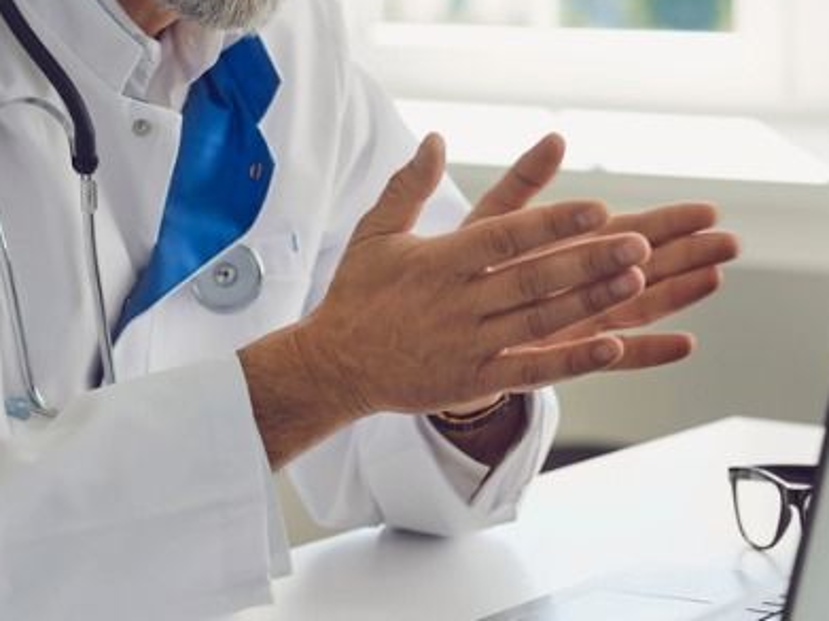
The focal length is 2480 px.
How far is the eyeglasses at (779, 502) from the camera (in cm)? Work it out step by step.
Edges: (728, 483), (817, 483)
Real size ≈ 5.8 cm
Size in the image = 817 − 728 = 89 px
Distance = focal length × real size / size in the image = 2480 × 5.8 / 89 = 161.6 cm
